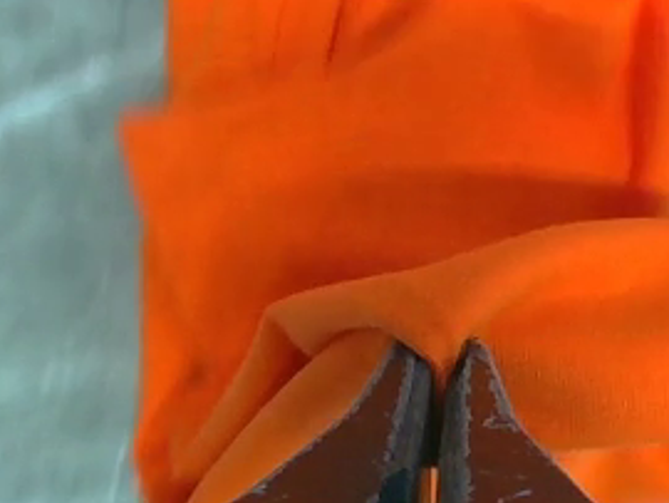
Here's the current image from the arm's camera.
Input: How distant is the point at (125, 18) from the point at (157, 415)? (Unit: cm)
Output: 10.6
Input: Which lies at a shorter distance from the camera: the point at (125, 18) or the point at (556, 484)?
Output: point at (556, 484)
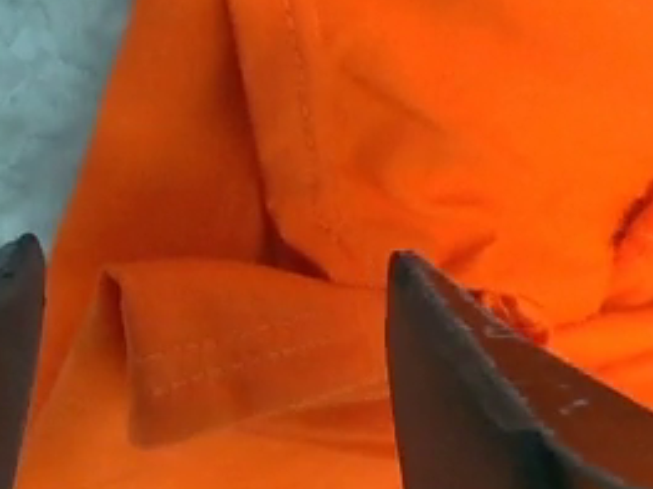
Input: How distant is the point at (445, 70) from the point at (624, 75)? (Unit: cm)
Output: 4.5
Input: Which lies at a shorter distance from the camera: the point at (306, 346) or the point at (492, 482)?
Output: point at (492, 482)
